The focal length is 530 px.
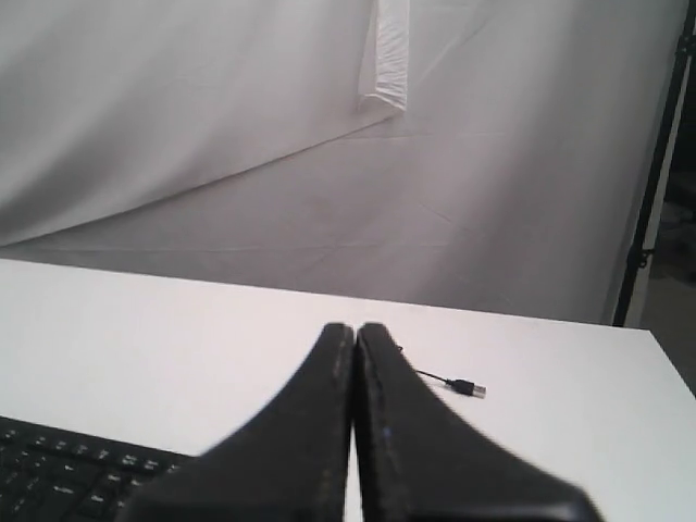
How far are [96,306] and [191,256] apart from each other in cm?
56.5

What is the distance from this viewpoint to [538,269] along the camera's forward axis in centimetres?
115.1

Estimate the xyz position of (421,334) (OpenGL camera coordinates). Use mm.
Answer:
(91, -116, -656)

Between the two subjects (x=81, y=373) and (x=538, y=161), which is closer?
(x=81, y=373)

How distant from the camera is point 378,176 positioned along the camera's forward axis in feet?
3.713

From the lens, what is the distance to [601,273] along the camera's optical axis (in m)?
1.140

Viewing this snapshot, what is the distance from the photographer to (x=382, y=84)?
1067mm

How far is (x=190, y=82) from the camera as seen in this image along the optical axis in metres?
1.098

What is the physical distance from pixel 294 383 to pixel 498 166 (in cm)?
107.3

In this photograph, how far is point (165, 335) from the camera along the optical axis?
62.7 cm

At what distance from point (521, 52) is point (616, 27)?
0.570ft

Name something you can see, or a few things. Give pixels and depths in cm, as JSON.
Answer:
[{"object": "keyboard", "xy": [65, 479], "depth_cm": 40.2}, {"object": "USB plug", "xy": [469, 385], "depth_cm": 55.5}]

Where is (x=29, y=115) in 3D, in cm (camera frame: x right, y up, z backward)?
(-67.4, 26.3, -115.0)

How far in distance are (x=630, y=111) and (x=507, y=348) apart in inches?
25.95

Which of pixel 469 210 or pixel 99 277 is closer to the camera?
pixel 99 277

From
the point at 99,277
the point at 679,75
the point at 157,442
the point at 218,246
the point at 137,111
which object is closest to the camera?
the point at 157,442

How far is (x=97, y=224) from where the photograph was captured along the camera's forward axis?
1249mm

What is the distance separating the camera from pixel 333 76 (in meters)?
1.075
